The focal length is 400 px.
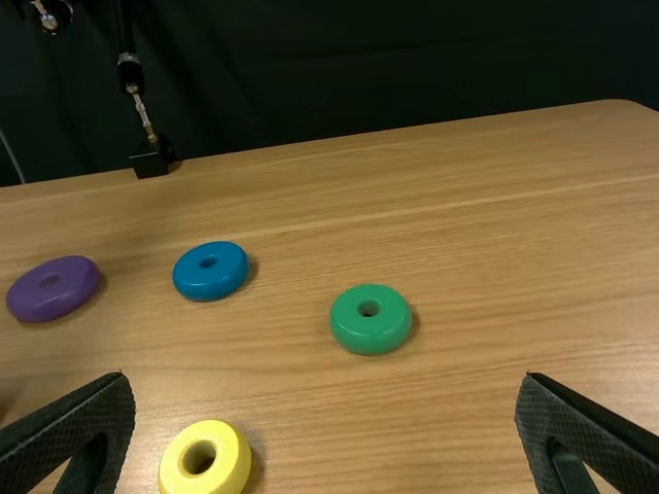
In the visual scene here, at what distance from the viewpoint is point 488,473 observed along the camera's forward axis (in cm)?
20.6

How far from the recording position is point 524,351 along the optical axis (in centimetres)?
26.3

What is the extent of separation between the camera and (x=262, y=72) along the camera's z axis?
2.147 ft

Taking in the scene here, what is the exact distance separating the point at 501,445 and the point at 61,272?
388 mm

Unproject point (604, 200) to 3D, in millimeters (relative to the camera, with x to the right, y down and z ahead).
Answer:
(276, -48, 387)

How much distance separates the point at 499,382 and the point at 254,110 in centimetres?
59.5

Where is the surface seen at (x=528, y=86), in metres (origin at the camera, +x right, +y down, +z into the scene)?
(0.334, -0.263, 0.643)

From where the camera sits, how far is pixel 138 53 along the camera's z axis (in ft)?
2.116

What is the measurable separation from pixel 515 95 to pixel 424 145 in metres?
0.238

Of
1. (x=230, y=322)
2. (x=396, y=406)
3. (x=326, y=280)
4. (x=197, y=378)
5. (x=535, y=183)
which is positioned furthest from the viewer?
(x=535, y=183)

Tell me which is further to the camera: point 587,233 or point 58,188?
point 58,188

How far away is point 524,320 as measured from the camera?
28.3 cm

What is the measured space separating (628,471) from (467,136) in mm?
544

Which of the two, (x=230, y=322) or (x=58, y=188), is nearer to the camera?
(x=230, y=322)

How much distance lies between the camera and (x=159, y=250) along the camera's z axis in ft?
1.369

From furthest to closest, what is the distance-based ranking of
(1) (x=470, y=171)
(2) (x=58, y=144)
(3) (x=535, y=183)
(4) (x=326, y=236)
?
(2) (x=58, y=144) > (1) (x=470, y=171) > (3) (x=535, y=183) > (4) (x=326, y=236)

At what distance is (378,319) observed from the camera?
274 millimetres

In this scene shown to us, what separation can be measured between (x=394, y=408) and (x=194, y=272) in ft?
0.666

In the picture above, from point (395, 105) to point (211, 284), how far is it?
48.5 cm

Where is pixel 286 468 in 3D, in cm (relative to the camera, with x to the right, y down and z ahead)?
(-2.0, 12.3, 22.2)

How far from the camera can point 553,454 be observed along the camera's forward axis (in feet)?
0.268

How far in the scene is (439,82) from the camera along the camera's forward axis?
64.8 cm

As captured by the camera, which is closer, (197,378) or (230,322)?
(197,378)
